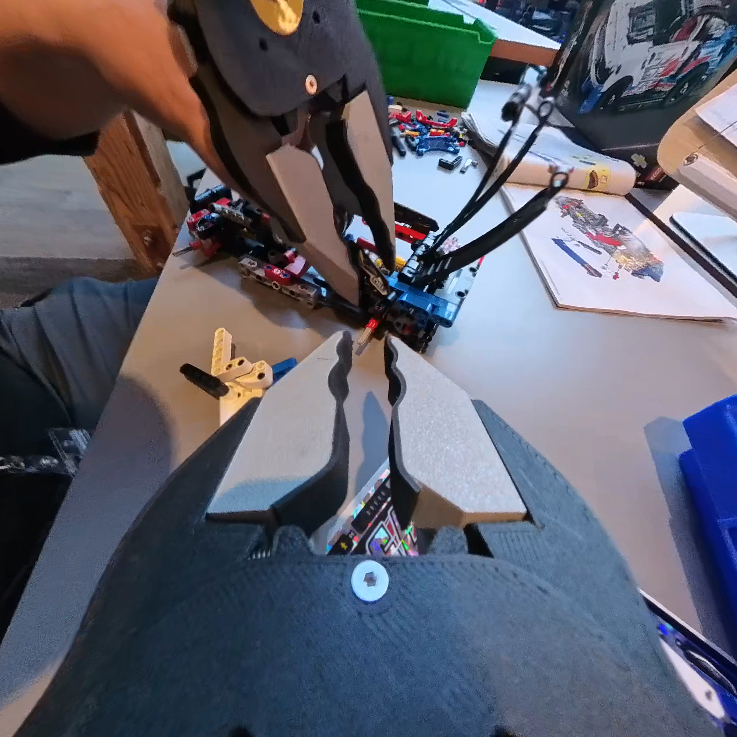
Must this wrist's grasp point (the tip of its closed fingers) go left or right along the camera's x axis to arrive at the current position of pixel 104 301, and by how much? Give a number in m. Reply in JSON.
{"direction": "left", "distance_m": 0.295}

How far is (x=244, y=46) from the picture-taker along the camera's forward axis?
118 millimetres

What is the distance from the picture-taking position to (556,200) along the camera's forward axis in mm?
409

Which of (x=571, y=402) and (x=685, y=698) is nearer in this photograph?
(x=685, y=698)

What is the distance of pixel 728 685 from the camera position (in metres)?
0.14

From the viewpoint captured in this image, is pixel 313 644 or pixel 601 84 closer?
pixel 313 644

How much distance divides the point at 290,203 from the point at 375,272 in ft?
0.22

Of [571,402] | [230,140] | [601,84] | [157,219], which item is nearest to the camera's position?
[230,140]

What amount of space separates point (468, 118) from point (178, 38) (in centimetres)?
56.1

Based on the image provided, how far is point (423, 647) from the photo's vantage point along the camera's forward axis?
0.04 meters

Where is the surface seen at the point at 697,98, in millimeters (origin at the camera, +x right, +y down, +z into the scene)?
(445, -365, 418)

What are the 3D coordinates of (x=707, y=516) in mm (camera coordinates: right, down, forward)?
(200, 87, 183)

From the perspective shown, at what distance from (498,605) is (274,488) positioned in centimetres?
4.7

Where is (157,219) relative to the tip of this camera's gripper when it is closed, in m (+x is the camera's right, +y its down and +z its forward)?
(-0.701, -0.482, 0.875)

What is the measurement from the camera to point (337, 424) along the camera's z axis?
8.5cm

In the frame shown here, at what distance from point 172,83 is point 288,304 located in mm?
138

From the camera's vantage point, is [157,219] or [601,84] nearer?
[601,84]

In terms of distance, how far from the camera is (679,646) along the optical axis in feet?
0.49

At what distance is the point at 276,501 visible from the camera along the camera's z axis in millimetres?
65

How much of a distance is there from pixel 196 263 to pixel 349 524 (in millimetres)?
244

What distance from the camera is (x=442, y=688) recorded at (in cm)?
4.0

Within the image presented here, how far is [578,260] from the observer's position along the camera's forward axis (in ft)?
1.11

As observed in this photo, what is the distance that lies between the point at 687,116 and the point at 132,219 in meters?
1.34

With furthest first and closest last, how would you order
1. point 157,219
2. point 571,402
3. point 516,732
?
point 157,219 > point 571,402 > point 516,732

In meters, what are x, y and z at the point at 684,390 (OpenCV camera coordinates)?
(0.253, 0.018, 0.248)

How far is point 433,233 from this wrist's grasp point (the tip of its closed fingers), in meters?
0.13

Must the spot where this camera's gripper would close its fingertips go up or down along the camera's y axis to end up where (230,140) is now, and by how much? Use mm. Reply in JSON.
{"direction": "up", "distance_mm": 80}
